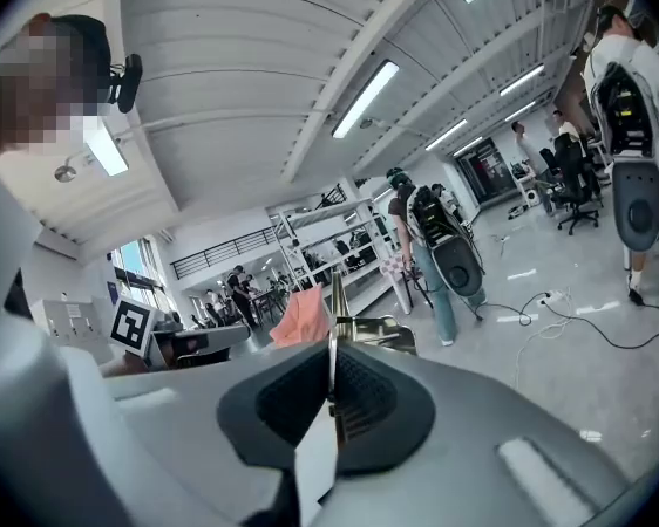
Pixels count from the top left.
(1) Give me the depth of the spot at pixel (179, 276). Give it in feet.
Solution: 20.3 feet
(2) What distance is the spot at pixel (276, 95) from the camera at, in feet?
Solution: 4.5 feet
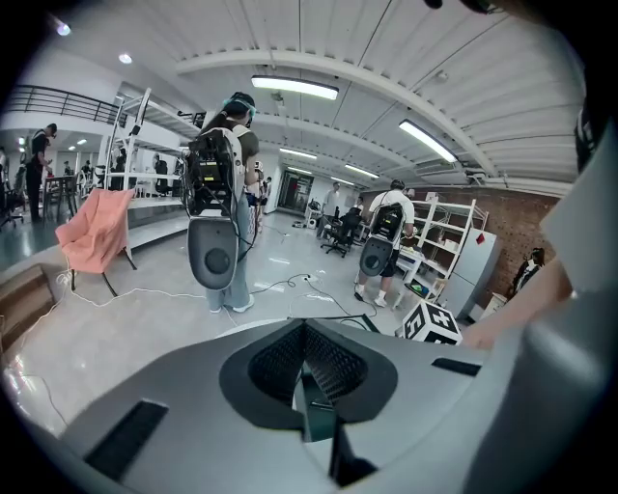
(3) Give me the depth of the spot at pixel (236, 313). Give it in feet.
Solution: 3.8 feet
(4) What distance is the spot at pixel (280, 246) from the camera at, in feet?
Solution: 9.8 feet
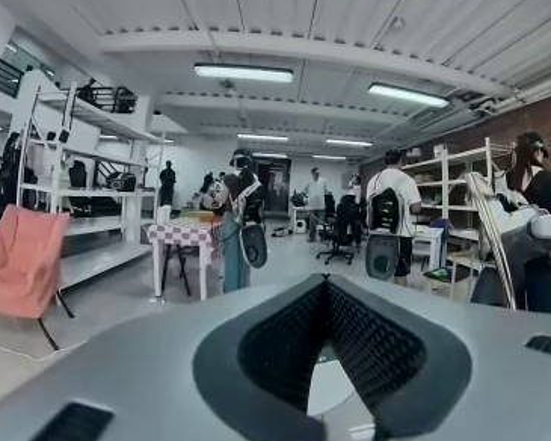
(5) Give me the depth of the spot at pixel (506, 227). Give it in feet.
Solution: 0.6 feet
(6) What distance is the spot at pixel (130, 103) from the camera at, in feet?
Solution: 19.1 feet
